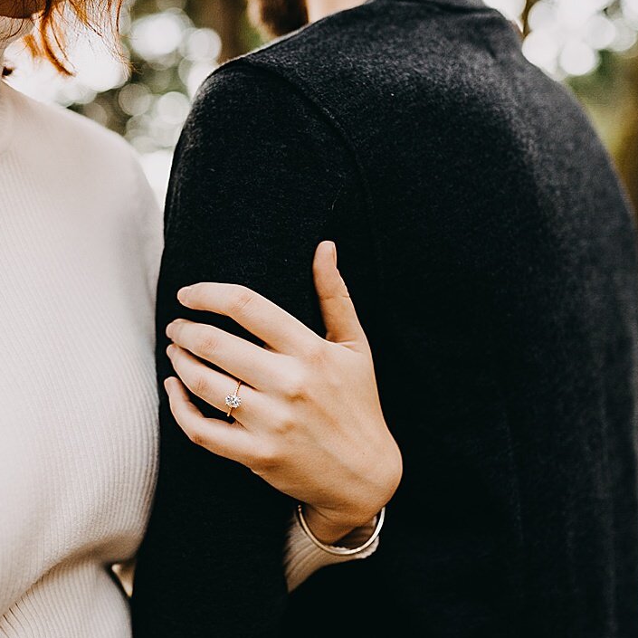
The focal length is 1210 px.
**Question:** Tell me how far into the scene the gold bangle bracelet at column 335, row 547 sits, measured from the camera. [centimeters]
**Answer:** About 79.3 cm

